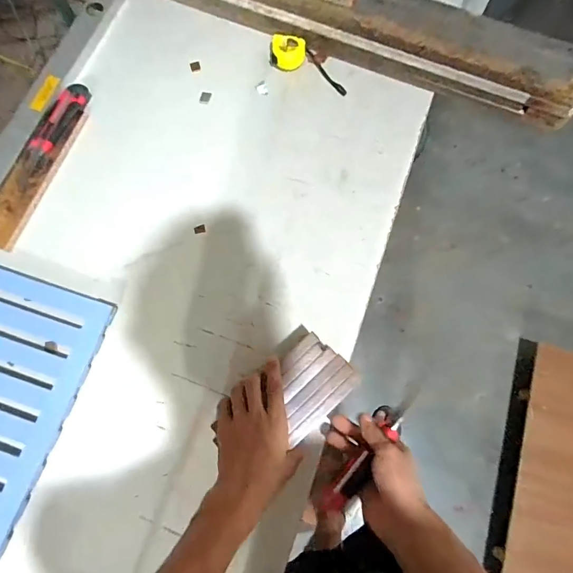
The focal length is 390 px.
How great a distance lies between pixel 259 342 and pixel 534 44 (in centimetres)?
66.7

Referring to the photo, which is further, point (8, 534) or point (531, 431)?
point (531, 431)

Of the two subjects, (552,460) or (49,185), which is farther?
(552,460)

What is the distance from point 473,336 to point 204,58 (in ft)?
4.26

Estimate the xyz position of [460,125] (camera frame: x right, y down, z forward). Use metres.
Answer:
(0.666, -0.615, 1.487)

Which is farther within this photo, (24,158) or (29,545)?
(24,158)

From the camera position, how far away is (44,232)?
2.143 ft

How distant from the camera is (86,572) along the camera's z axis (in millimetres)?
522

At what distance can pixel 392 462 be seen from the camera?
0.43 meters

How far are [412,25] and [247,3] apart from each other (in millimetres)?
302

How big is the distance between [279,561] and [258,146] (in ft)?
2.11

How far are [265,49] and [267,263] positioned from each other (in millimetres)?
414

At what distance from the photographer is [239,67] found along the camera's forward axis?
0.73 m

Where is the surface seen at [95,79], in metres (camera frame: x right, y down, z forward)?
(-0.356, -0.386, 0.725)

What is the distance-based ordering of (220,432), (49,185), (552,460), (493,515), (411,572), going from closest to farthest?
(411,572)
(220,432)
(49,185)
(493,515)
(552,460)

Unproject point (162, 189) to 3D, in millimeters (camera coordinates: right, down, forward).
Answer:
(-221, -173, 693)

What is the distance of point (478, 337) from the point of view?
4.836 feet

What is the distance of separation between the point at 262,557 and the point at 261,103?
722mm

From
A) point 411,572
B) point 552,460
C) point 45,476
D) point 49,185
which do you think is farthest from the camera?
point 552,460

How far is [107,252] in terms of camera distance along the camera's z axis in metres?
0.65

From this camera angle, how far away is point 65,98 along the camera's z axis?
0.70 m

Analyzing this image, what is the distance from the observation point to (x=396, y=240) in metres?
1.51

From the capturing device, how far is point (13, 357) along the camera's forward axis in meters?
0.59
